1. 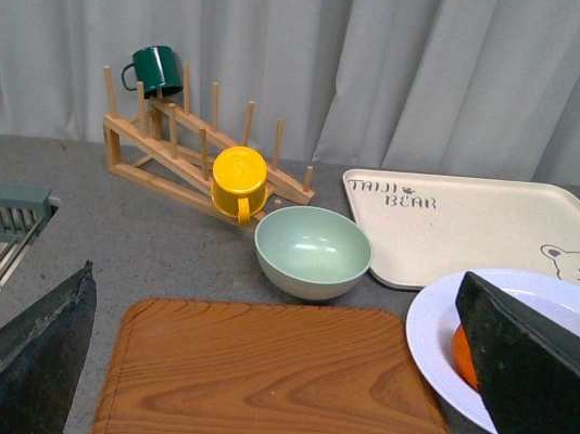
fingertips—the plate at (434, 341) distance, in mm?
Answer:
400 mm.
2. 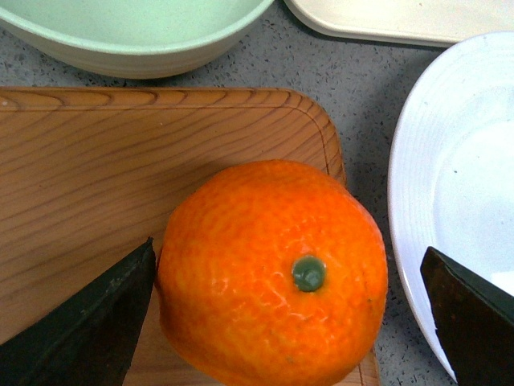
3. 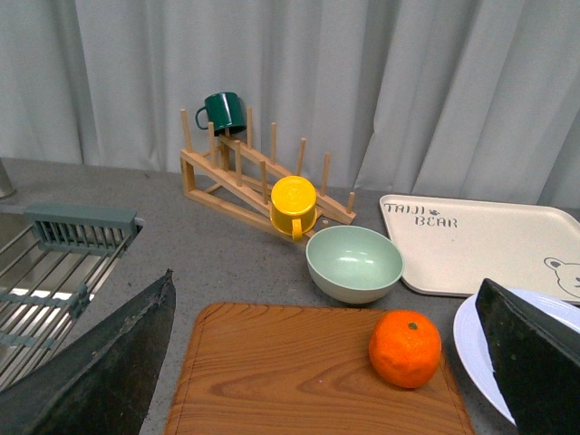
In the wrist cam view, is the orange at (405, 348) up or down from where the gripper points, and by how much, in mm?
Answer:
222 mm down.
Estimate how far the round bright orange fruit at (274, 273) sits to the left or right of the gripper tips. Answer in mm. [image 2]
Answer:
6 mm left.
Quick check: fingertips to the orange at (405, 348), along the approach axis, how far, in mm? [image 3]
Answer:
170 mm.
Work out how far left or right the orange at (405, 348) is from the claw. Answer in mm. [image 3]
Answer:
106 mm right.
